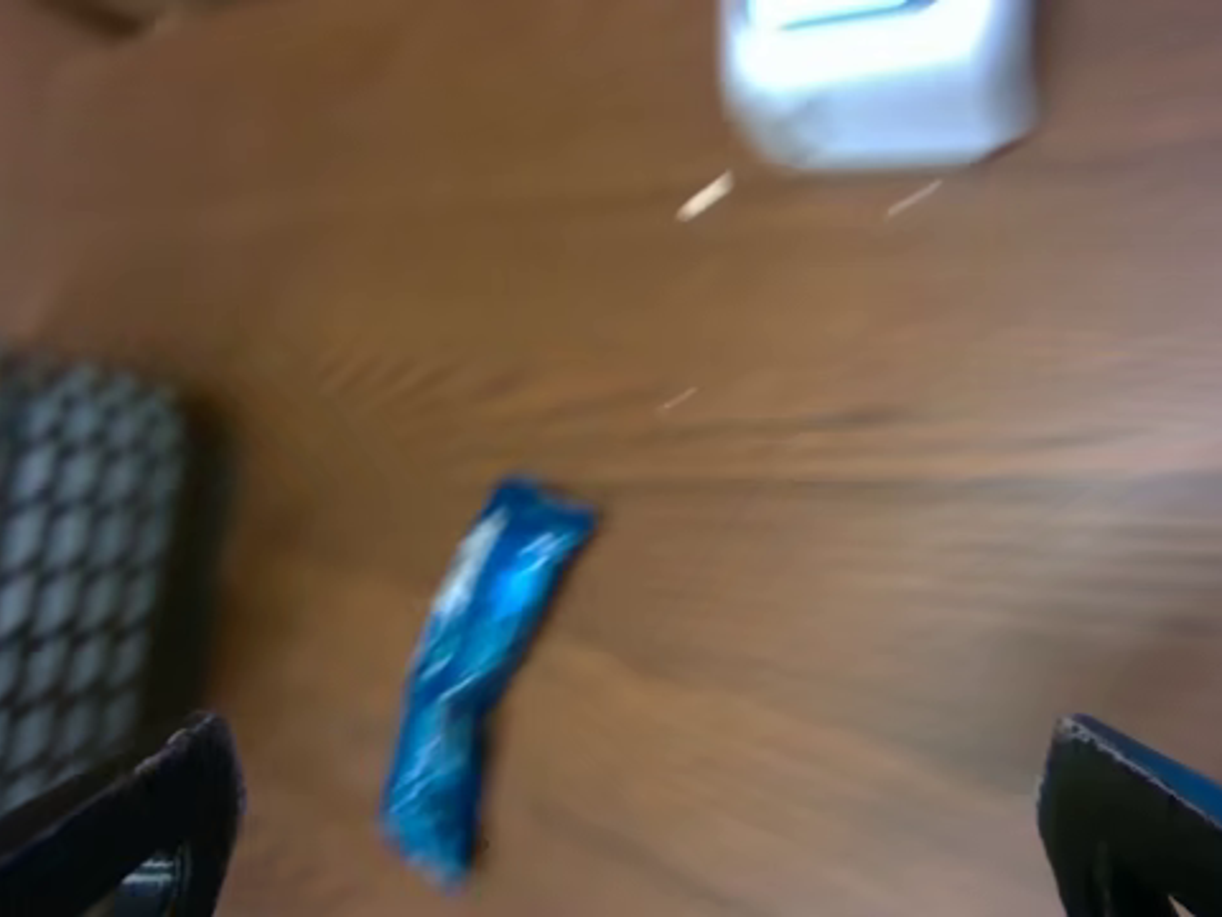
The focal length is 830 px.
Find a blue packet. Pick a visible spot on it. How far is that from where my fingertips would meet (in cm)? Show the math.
Where the fingertips would meet: at (634, 758), depth ≈ 9.5 cm
Blue packet: at (528, 533), depth ≈ 36.4 cm
Forward = object depth − fingertip depth = 36.4 − 9.5 = 26.9 cm
Right of the fingertips ≈ -4.7 cm
Down from the fingertips ≈ 0.0 cm
Distance = √(forward² + right² + down²) = √(26.9² + (-4.7)² + 0.0²) = 27.3 cm
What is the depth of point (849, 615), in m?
0.307
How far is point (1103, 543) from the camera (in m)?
0.264
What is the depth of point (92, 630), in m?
0.473
